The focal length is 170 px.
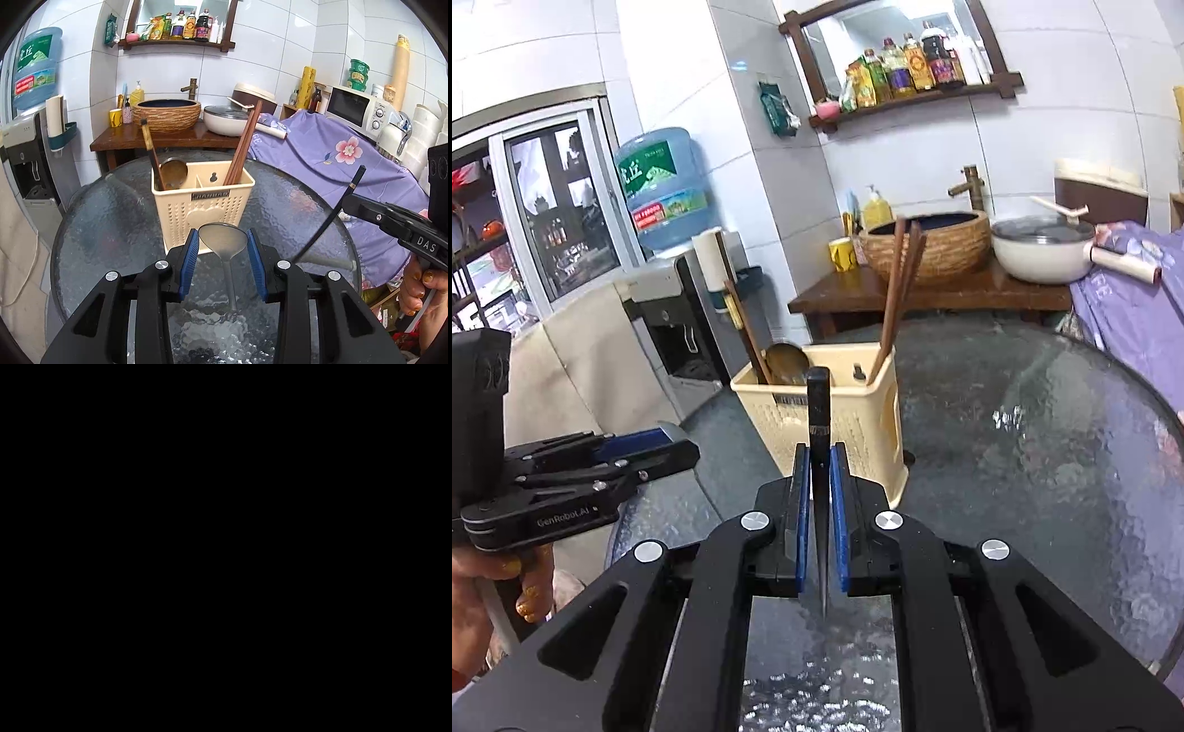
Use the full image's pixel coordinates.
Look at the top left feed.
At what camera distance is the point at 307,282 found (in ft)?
0.21

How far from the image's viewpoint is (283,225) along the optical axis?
1.327 feet

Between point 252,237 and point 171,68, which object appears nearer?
point 252,237

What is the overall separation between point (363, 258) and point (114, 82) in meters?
1.68

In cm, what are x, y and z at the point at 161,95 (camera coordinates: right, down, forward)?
(-42.0, -62.9, 98.9)

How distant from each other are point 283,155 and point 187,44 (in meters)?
0.94

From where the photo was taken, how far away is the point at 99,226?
1.000 ft

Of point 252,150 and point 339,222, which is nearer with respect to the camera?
point 339,222

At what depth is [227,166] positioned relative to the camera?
0.29 m

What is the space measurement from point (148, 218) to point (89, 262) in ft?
0.56

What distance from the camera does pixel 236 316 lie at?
0.712 ft

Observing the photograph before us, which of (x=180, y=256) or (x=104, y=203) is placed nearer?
(x=180, y=256)

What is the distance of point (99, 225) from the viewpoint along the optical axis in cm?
30.8

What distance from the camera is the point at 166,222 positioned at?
227mm

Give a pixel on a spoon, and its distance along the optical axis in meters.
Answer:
(223, 241), 0.129 meters

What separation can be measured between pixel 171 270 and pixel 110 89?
1.18 meters

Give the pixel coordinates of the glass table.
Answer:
(112, 224)

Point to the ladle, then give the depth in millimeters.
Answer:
(173,173), 251 millimeters

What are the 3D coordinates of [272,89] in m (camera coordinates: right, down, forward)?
(0.381, -0.767, 1.141)

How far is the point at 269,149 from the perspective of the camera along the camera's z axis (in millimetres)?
852
